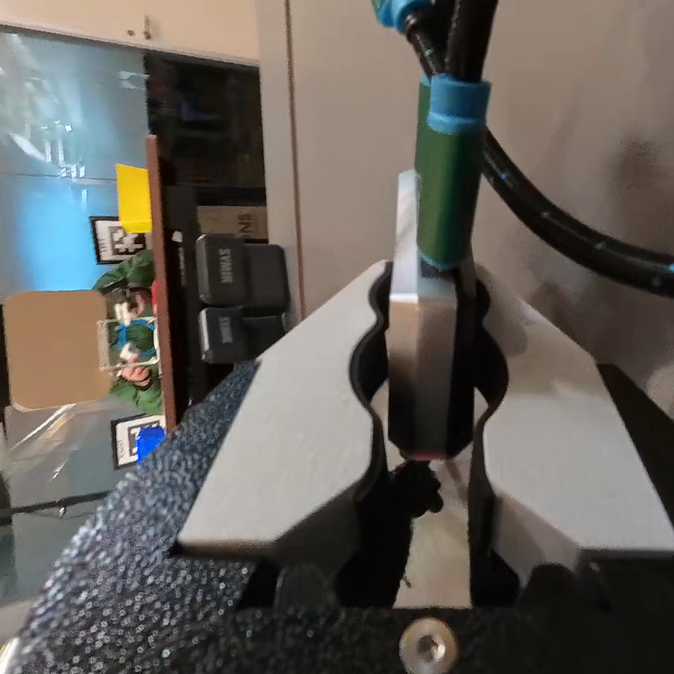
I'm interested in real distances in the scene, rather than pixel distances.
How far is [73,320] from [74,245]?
93.23 inches

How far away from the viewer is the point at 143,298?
7.453 feet

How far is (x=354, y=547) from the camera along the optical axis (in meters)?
0.078

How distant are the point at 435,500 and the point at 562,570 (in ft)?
0.398

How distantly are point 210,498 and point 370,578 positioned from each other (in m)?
0.037

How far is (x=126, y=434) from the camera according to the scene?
2.638m

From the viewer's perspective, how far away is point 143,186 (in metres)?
1.893

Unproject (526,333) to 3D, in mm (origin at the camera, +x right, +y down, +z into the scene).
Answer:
(41, -1, 97)

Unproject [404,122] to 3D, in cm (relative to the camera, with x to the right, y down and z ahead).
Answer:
(3.8, -11.3, 24.6)

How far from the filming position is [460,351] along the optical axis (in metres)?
0.093

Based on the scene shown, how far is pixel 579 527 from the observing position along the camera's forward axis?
2.42 inches

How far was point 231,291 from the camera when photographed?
0.514m

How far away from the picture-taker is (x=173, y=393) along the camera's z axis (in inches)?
65.18

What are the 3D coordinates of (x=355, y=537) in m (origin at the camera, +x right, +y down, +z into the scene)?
(0.004, 0.030, 0.075)

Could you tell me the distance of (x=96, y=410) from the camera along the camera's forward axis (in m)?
3.798
